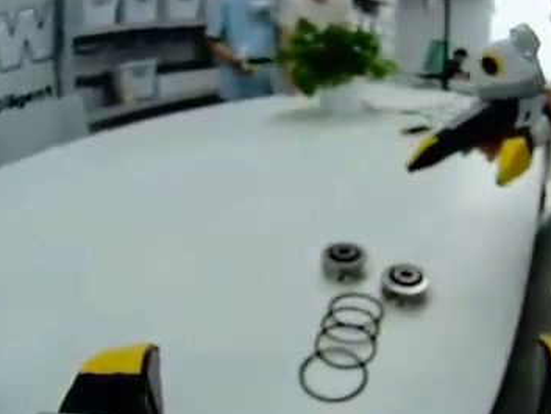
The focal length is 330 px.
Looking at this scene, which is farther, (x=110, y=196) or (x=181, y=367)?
(x=110, y=196)

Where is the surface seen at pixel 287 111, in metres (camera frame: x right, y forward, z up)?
(0.036, 1.081, 0.317)

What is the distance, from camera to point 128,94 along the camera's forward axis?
7.095 ft

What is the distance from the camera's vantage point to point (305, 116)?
1.01 metres

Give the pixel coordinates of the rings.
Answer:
(347, 339)

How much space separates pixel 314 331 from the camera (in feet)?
0.78

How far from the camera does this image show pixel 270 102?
51.79 inches

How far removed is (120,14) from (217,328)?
230.1 centimetres

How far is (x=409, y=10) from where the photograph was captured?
4.47 m

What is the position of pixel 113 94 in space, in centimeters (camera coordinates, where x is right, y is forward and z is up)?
(-130.5, 227.8, 83.6)

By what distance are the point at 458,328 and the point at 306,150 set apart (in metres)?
0.49

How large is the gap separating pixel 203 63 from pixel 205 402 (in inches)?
124.86

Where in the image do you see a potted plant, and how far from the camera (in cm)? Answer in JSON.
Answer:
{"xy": [334, 61], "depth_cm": 86.7}

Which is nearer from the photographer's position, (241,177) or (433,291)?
(433,291)

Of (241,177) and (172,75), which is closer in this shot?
(241,177)

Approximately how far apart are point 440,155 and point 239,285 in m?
0.24

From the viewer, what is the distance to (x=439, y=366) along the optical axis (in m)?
0.19

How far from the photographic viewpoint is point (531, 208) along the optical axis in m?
0.37

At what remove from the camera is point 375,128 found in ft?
2.67
